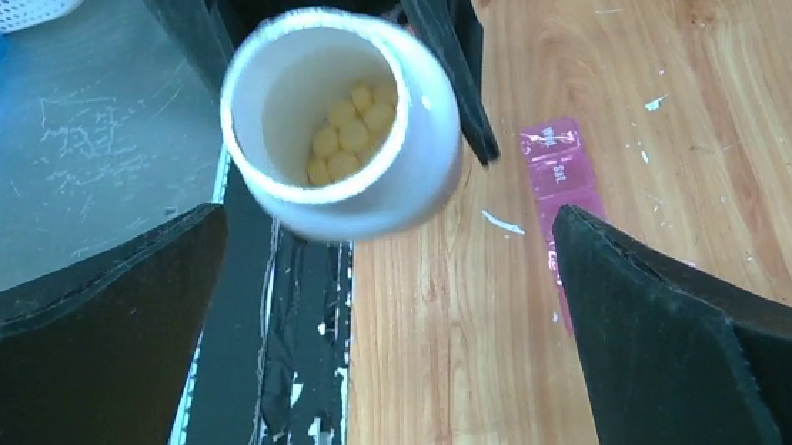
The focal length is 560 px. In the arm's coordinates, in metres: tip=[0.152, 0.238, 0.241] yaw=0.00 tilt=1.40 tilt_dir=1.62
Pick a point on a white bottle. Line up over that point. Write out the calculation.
White bottle: at (304, 57)
Going straight down, the gripper lands at: (500, 357)
Gap right in the image ≈ -0.009 m
Gap up in the image ≈ 0.026 m
Image right, in the arm's axes = (cos(yaw), sin(yaw)) = (cos(0.00), sin(0.00)) = (1.000, 0.000)
Image up, in the arm's axes = (-sin(yaw), cos(yaw)) = (0.000, 1.000)
Move = gap right × image right + gap up × image up = -0.009 × (1.000, 0.000) + 0.026 × (0.000, 1.000) = (-0.009, 0.026) m
Target = tip + move = (0.152, 0.238) + (-0.009, 0.026) = (0.143, 0.264) m
Distance to move = √((-0.009)² + 0.026²) = 0.028 m
Lined up to begin with (within 0.02 m)? 0.028 ≥ 0.02, so no
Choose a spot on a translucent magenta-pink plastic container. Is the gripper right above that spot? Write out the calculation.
Translucent magenta-pink plastic container: at (561, 171)
Going straight down, the gripper lands at: (500, 357)
Gap right in the image ≈ 0.051 m
Gap up in the image ≈ 0.110 m
Image right, in the arm's axes = (cos(yaw), sin(yaw)) = (cos(0.00), sin(0.00)) = (1.000, 0.000)
Image up, in the arm's axes = (-sin(yaw), cos(yaw)) = (0.000, 1.000)
Move = gap right × image right + gap up × image up = 0.051 × (1.000, 0.000) + 0.110 × (0.000, 1.000) = (0.051, 0.110) m
Target = tip + move = (0.152, 0.238) + (0.051, 0.110) = (0.203, 0.348) m
Distance to move = √(0.051² + 0.110²) = 0.121 m
Lined up (within 0.02 m)? 0.121 ≥ 0.02, so no
